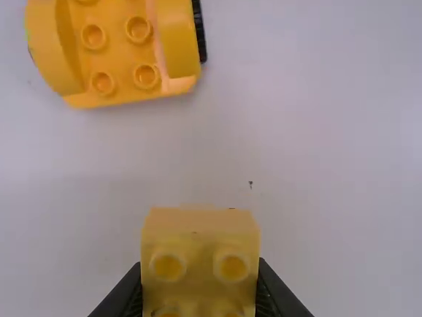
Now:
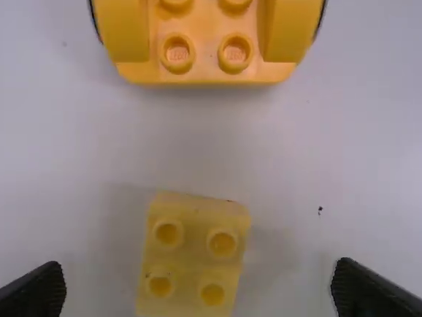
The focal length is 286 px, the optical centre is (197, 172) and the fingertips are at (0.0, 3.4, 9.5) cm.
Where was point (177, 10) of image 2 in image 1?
[98, 52]
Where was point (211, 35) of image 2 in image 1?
[127, 65]
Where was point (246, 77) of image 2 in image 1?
[160, 92]
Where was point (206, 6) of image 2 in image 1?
[119, 45]
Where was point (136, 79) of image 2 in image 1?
[80, 106]
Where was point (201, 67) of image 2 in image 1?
[126, 90]
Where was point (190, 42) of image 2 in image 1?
[112, 74]
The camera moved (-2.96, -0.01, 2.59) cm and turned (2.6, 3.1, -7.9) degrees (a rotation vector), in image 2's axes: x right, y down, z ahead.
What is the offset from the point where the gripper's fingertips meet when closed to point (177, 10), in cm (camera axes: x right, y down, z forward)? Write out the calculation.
In image 1: (98, 52)
Lens distortion: small
Corrected for the turn = (98, 52) rotated by (-2.6, -3.1, 7.9) degrees = (99, 51)
Parallax in x = 99 - 177 = -78 px
Pixels from centre = 99 - 197 = -98 px
Depth = (focal length × move right - pixels from centre × move ahead) / parallax = (286 × (-2.96) - (-98) × 2.59) / (-78) = (-846.56 - (-253.82)) / (-78) = -592.74 / (-78) = 7.6 cm
Right of the camera = (x - centre x) × depth / focal length = (177 - 197) × 7.6 / 286 = -0.5 cm
Down from the camera = (y - centre y) × depth / focal length = (10 - 172) × 7.6 / 286 = -4.3 cm
From the fingertips = (right, down, depth) - fingertips = (-0.5, -4.3, 7.6) - (0.0, 3.4, 9.5) = (-0.5, -7.7, -1.9) cm
Would the fingertips close on that exact spot? no
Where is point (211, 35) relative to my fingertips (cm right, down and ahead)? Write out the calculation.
In image 1: (127, 65)
Lens distortion: small
Corrected for the turn = (127, 65) rotated by (-2.6, -3.1, 7.9) degrees = (126, 69)
Parallax in x = 126 - 211 = -85 px
Pixels from centre = 126 - 197 = -71 px
Depth = (focal length × move right - pixels from centre × move ahead) / parallax = (286 × (-2.96) - (-71) × 2.59) / (-85) = (-846.56 - (-183.89)) / (-85) = -662.67 / (-85) = 7.8 cm
Right of the camera = (x - centre x) × depth / focal length = (211 - 197) × 7.8 / 286 = 0.4 cm
Down from the camera = (y - centre y) × depth / focal length = (35 - 172) × 7.8 / 286 = -3.7 cm
From the fingertips = (right, down, depth) - fingertips = (0.4, -3.7, 7.8) - (0.0, 3.4, 9.5) = (0.4, -7.1, -1.7) cm
Would the fingertips close on that exact spot? no
